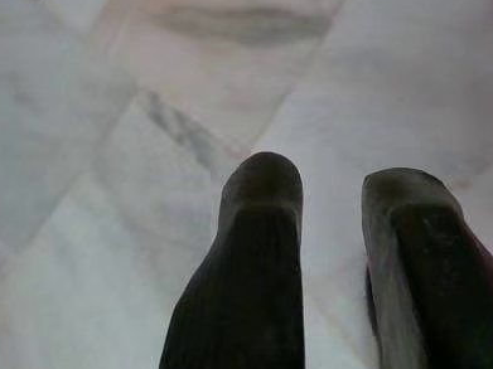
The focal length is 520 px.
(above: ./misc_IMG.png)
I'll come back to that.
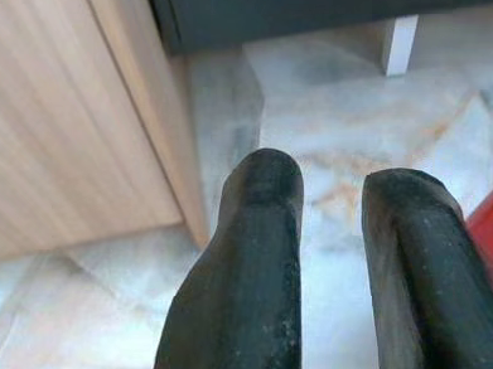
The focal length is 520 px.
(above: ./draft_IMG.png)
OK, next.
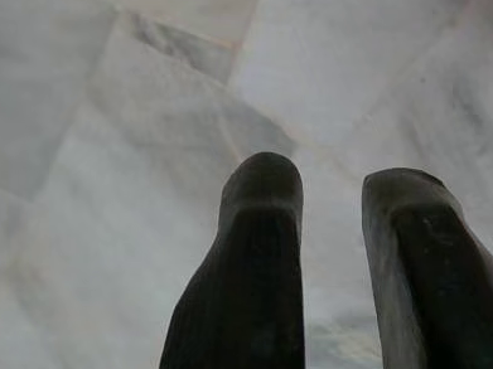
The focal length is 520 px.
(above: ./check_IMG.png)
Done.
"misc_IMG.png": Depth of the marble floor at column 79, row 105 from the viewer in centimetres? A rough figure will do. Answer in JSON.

{"answer_cm": 79}

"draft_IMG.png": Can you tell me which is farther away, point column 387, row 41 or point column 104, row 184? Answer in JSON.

{"answer": "point column 387, row 41"}

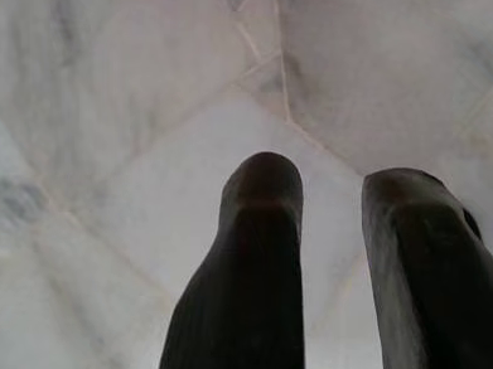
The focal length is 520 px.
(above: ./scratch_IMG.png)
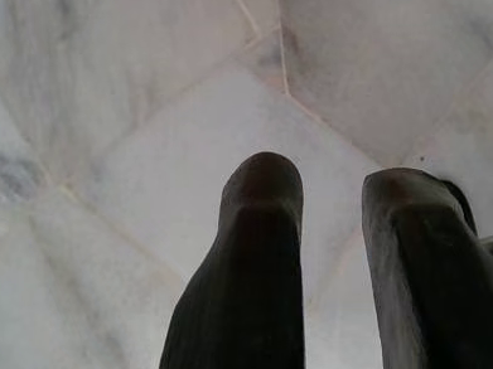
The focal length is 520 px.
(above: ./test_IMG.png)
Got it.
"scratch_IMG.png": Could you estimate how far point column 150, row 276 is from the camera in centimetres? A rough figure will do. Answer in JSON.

{"answer_cm": 72}

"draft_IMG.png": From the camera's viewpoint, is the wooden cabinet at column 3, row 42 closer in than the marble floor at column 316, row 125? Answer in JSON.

{"answer": true}

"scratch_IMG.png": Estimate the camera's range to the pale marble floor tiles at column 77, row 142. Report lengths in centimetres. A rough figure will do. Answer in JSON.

{"answer_cm": 73}

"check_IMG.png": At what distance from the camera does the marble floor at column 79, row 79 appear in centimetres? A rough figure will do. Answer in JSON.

{"answer_cm": 78}

